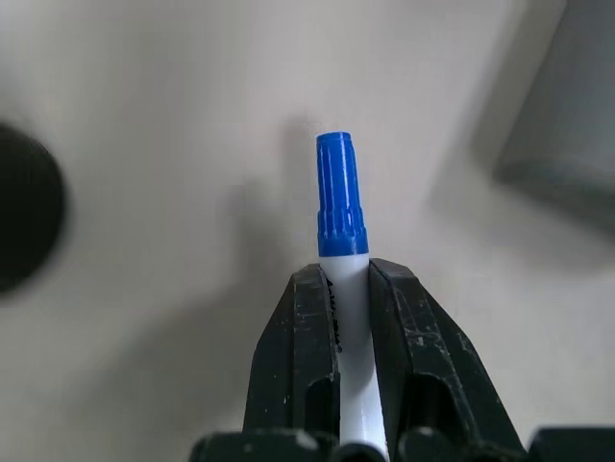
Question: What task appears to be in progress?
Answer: The gripper appears to be picking up or placing a marker.

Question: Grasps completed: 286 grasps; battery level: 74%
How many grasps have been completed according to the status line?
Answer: 286 grasps

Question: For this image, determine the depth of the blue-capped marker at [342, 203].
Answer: 96 mm

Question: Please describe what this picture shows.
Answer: A white marker with a blue cap is held between the black jaws of a gripper above a pale surface, with a dark round object at the left and a grey object at the upper right.

